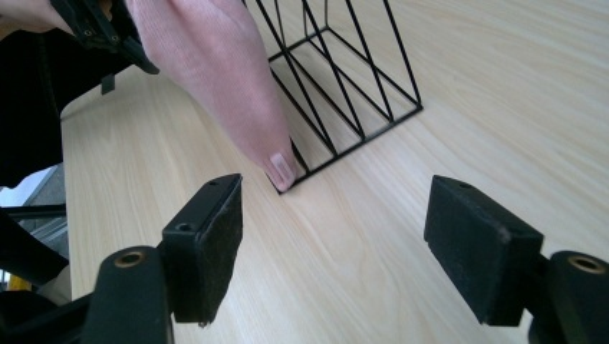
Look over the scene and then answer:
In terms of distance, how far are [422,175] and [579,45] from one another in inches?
7.93

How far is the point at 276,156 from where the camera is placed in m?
0.26

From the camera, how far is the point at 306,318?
0.756 ft

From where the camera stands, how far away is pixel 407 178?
26.7cm

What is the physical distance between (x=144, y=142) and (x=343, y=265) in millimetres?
293

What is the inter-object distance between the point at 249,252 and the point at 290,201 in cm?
5.8

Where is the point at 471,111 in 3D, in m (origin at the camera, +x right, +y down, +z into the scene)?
(0.154, -0.056, 0.286)

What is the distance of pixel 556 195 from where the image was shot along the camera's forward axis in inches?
9.00

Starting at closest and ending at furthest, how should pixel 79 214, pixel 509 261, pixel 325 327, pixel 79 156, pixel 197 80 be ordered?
pixel 509 261 → pixel 197 80 → pixel 325 327 → pixel 79 214 → pixel 79 156

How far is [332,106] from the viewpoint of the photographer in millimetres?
333

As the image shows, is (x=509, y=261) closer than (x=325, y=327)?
Yes

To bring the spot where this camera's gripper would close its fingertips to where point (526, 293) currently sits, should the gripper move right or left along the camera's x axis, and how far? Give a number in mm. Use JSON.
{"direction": "right", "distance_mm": 41}

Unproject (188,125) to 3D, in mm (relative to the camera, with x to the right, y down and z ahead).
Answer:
(-141, -57, 382)

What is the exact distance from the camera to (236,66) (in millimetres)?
209

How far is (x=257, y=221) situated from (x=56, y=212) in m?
1.35

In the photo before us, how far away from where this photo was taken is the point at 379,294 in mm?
226

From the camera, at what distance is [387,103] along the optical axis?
0.29 meters

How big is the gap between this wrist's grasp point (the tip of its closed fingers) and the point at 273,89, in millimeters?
143

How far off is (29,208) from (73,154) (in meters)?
1.09

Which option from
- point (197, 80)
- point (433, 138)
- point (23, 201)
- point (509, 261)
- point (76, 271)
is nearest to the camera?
point (509, 261)

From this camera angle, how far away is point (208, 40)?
19.8 cm

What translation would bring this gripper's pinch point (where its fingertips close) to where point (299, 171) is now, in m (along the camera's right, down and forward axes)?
(-0.013, -0.007, 0.188)

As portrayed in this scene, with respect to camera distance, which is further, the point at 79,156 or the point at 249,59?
the point at 79,156

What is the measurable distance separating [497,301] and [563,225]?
0.20 metres

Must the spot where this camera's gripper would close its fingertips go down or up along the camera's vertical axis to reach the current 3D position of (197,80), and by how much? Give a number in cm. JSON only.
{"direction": "up", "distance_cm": 6.6}

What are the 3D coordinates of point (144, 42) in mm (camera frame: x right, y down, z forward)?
(-97, -79, 188)

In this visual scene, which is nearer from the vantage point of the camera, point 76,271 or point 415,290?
point 415,290
